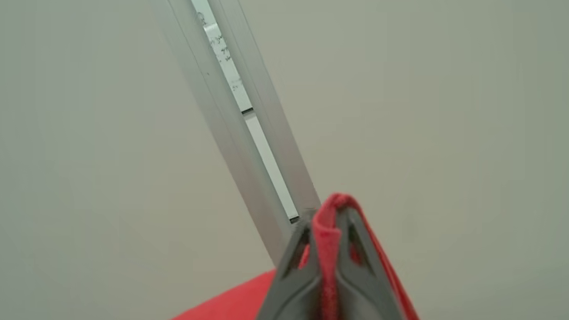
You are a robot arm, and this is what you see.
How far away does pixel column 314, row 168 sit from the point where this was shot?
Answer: The distance from the camera to pixel column 314, row 168 is 44.5 cm.
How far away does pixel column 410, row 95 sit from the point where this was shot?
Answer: The distance from the camera to pixel column 410, row 95 is 41.8 cm.
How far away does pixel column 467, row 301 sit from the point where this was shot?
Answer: The distance from the camera to pixel column 467, row 301 is 43.7 cm.
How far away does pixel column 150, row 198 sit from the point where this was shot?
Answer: The distance from the camera to pixel column 150, row 198 is 47.9 cm.
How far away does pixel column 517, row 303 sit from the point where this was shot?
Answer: The distance from the camera to pixel column 517, row 303 is 42.8 cm.
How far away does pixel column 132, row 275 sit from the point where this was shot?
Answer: The distance from the camera to pixel column 132, row 275 is 49.3 cm.
